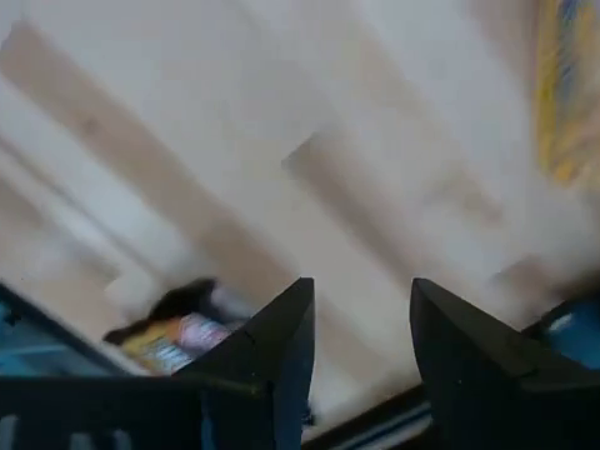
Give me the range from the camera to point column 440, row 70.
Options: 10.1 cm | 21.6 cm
21.6 cm
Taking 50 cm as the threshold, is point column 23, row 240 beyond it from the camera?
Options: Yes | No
No
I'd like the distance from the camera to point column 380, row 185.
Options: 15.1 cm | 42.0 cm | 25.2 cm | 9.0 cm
25.2 cm
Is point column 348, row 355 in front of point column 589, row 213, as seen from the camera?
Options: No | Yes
No
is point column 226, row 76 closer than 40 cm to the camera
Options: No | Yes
Yes
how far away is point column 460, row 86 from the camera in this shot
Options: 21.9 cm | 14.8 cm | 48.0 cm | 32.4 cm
21.9 cm
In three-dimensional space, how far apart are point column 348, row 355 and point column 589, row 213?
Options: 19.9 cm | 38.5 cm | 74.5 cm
19.9 cm
